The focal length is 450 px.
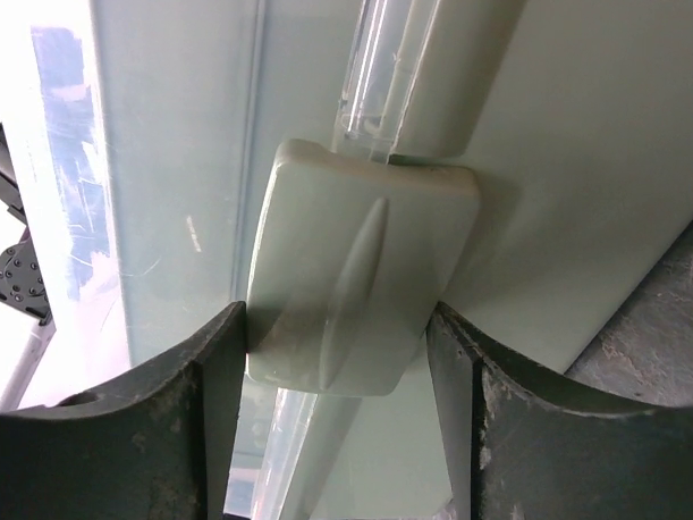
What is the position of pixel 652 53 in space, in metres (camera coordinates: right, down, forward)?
(0.075, -0.050, 0.107)

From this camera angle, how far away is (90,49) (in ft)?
0.377

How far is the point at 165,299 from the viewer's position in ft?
0.554

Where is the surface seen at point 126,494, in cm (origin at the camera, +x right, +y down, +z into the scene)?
(-3.2, 3.4, 6.3)

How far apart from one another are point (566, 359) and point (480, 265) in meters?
0.073

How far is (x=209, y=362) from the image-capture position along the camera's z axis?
3.82 inches

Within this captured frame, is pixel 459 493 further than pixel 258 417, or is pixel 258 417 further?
pixel 258 417

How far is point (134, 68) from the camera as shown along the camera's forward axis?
0.117m

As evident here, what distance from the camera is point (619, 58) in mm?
108

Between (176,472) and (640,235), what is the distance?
5.86 inches

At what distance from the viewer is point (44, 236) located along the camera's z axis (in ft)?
0.527

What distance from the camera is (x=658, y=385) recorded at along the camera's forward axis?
0.150 metres

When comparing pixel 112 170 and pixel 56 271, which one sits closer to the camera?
pixel 112 170

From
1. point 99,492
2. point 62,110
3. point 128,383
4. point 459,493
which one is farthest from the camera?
point 62,110

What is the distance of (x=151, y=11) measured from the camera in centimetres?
11.1

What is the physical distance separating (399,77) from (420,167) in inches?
0.92

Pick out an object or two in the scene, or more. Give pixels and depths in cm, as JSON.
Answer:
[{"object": "green latch", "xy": [357, 268], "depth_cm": 12.4}]
